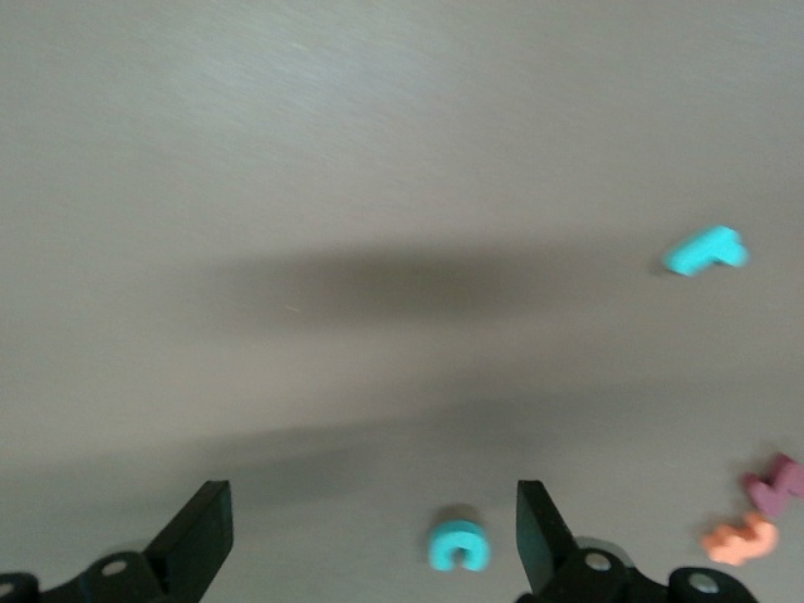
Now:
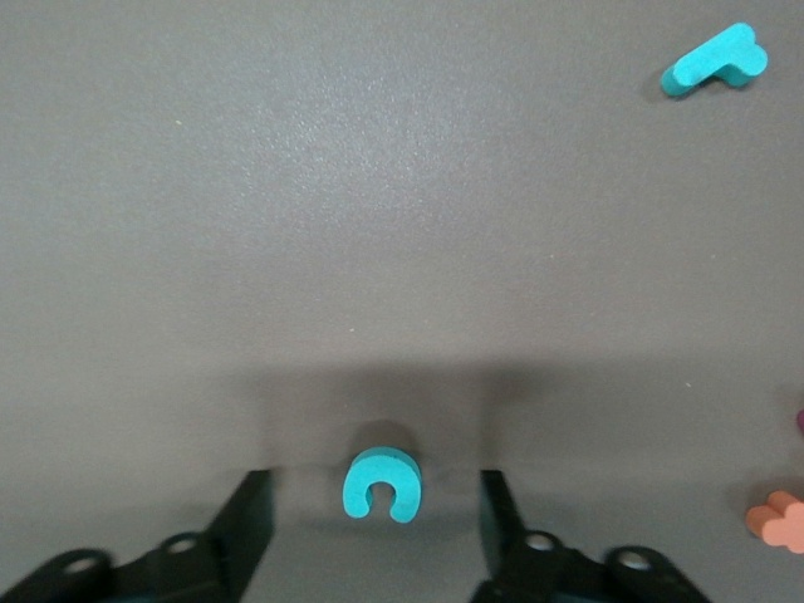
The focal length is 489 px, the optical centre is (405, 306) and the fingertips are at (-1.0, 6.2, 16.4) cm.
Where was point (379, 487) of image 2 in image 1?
[458, 551]
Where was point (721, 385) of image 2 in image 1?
[689, 461]
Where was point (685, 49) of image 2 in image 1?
[680, 239]
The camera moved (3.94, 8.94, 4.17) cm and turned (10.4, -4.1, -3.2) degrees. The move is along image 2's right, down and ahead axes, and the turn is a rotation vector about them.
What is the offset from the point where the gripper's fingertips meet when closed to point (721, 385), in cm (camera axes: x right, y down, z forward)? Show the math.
Same point in image 1: (689, 461)
Lens distortion: small
With the camera's turn undone = (689, 461) rotated by (-10.4, 4.1, 3.2) degrees = (752, 596)
Parallax in y = 596 - 385 = 211 px
Pixels from centre = 596 - 306 = 290 px
Depth = (focal length * move down - pixels from centre * move ahead) / parallax = (489 * 8.94 - 290 * 4.17) / 211 = (4371.66 - 1209.3) / 211 = 3162.36 / 211 = 15.0 cm
Right of the camera = (x - centre x) * depth / focal length = (721 - 405) * 15.0 / 489 = 9.7 cm
Down from the camera = (y - centre y) * depth / focal length = (385 - 306) * 15.0 / 489 = 2.4 cm
Offset = (right, down, depth) - fingertips = (9.7, 2.4, 15.0) - (-1.0, 6.2, 16.4) = (10.7, -3.8, -1.4) cm
Would the fingertips close on that exact spot? no
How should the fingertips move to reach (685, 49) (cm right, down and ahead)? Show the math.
Same point in image 1: (680, 239)
Lens distortion: small
With the camera's turn undone = (680, 239) rotated by (-10.4, 4.1, 3.2) degrees = (727, 344)
Parallax in y = 344 - 49 = 295 px
Pixels from centre = 344 - 306 = 38 px
Depth = (focal length * move down - pixels from centre * move ahead) / parallax = (489 * 8.94 - 38 * 4.17) / 295 = (4371.66 - 158.46) / 295 = 4213.2 / 295 = 14.3 cm
Right of the camera = (x - centre x) * depth / focal length = (685 - 405) * 14.3 / 489 = 8.2 cm
Down from the camera = (y - centre y) * depth / focal length = (49 - 306) * 14.3 / 489 = -7.5 cm
Offset = (right, down, depth) - fingertips = (8.2, -7.5, 14.3) - (-1.0, 6.2, 16.4) = (9.2, -13.7, -2.1) cm
Would the fingertips close on that exact spot? no
